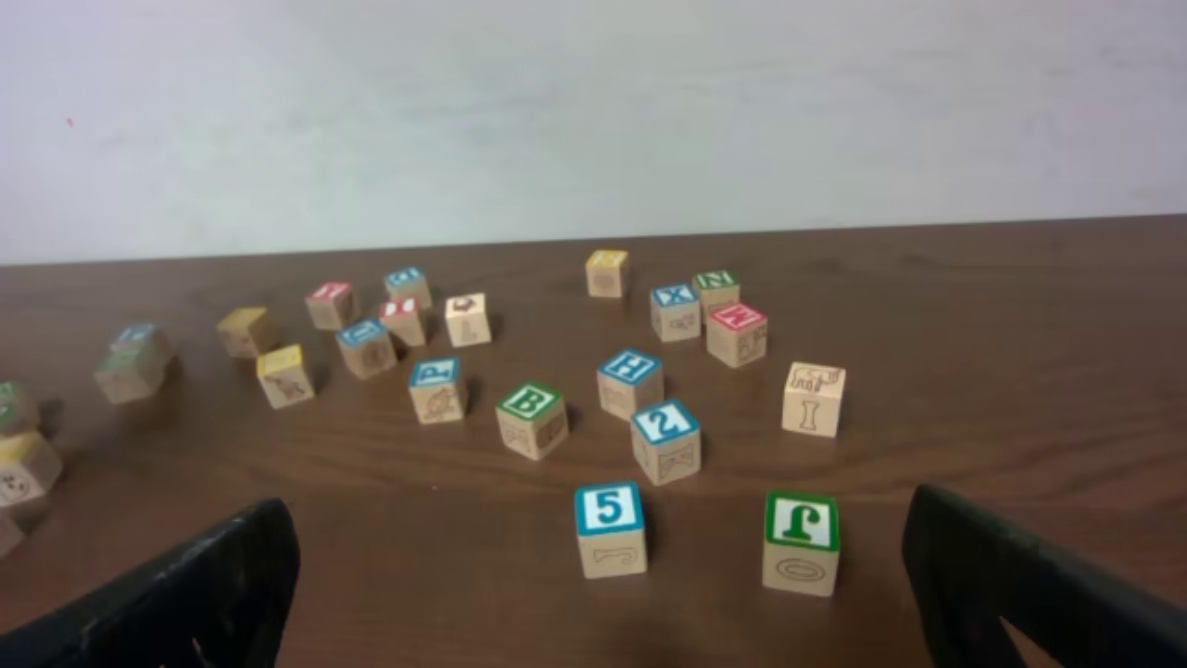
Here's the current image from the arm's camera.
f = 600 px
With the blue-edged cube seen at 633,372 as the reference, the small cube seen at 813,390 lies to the right in the picture.
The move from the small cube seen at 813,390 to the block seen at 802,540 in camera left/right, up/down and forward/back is 3 cm left, 5 cm down and 8 cm back.
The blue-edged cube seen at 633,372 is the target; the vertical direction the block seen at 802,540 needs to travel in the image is up.
